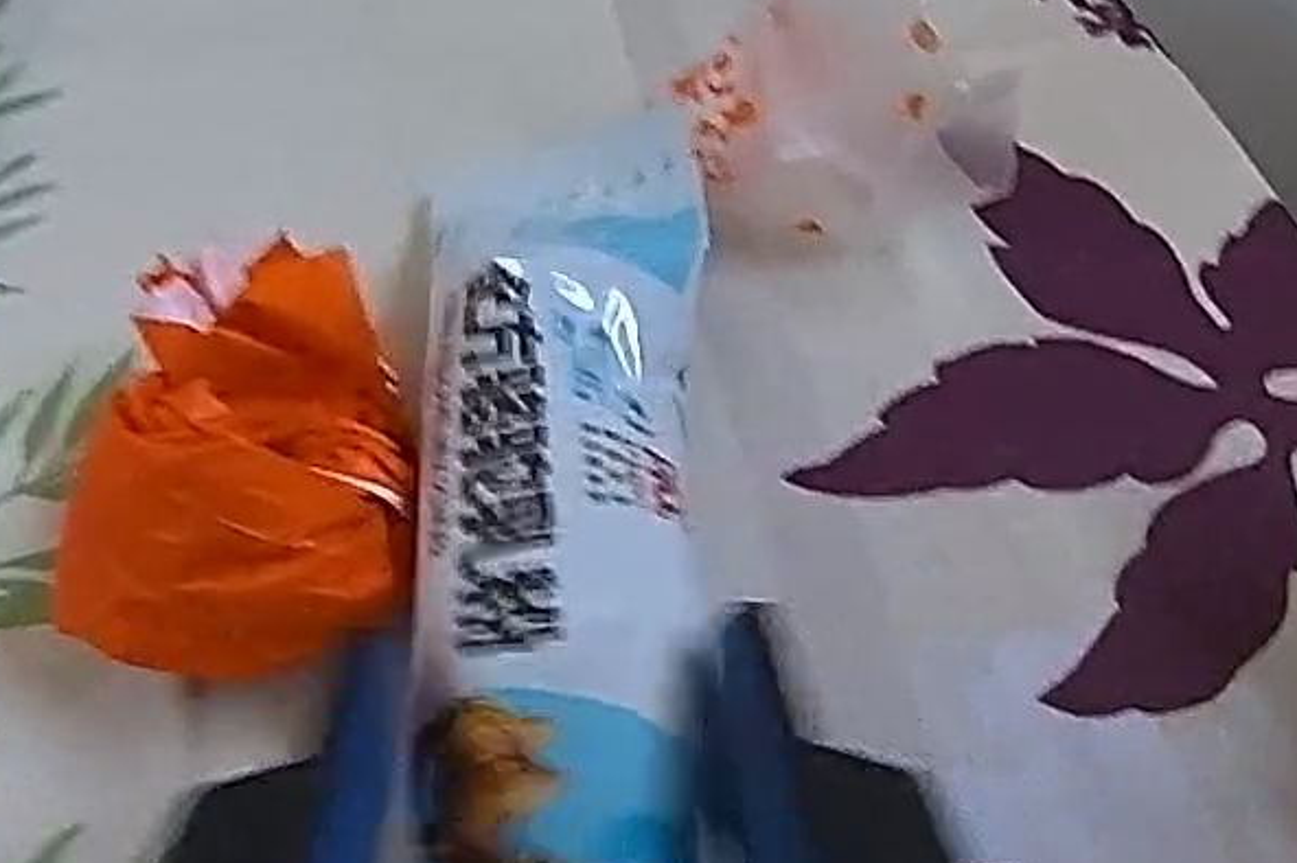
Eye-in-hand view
(1) How wide does the orange wrapper measure?
Solution: 0.036 meters
(2) What's the camera depth reading for the orange wrapper?
Solution: 0.133 meters
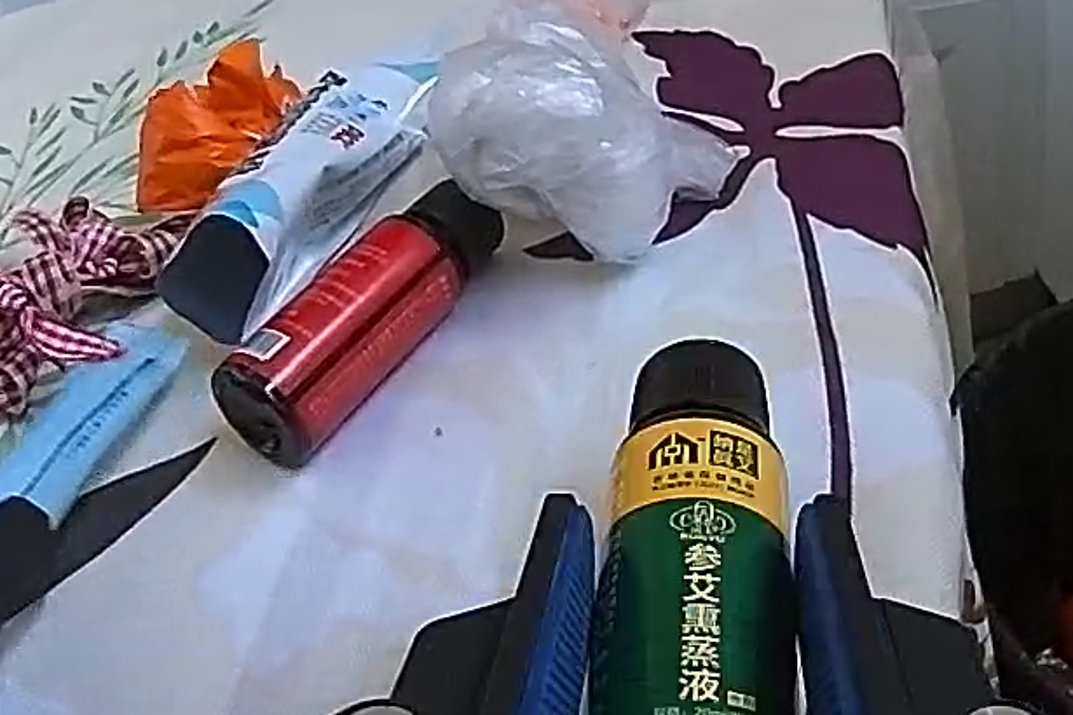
(3) How wide does the red bottle at (290, 386) measure?
Solution: 0.023 meters
(4) What's the camera depth reading for the green bottle at (697, 621)?
Solution: 0.109 meters
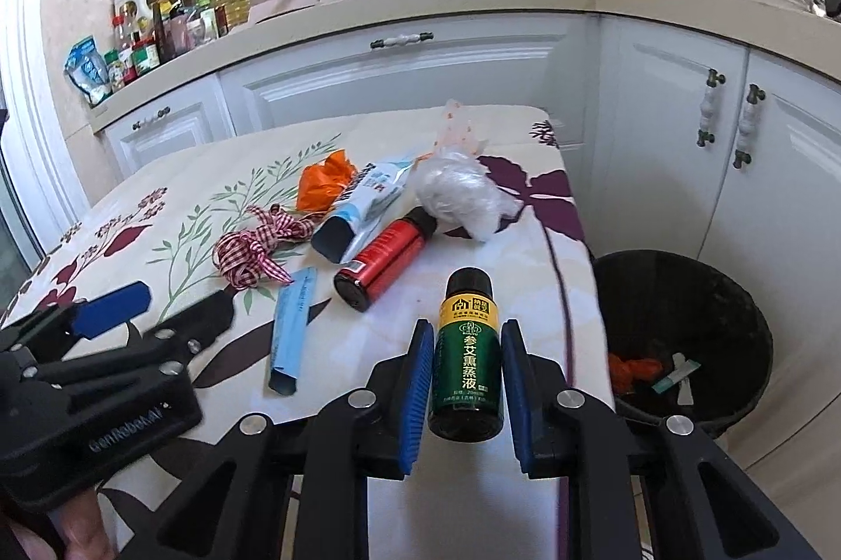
(5) What's the camera depth reading for the red bottle at (361, 280)?
Solution: 0.162 meters
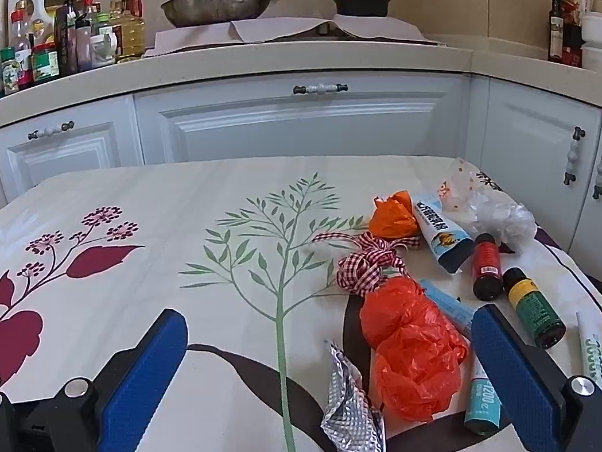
(6) What's the camera depth reading for the orange bag at (391, 221)?
Solution: 0.295 meters
